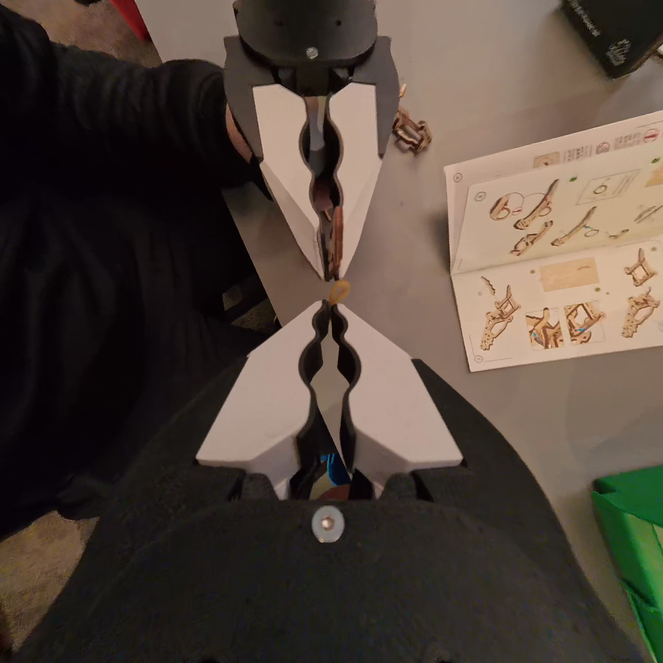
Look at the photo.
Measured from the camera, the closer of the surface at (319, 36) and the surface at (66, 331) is the surface at (319, 36).
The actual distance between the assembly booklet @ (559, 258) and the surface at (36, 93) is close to 46.3cm.
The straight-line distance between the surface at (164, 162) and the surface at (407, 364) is 31.0cm.
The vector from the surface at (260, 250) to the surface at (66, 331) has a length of 17.1cm.
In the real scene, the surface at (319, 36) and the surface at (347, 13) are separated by 2.1cm, point to point.
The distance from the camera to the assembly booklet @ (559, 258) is 23.7cm.
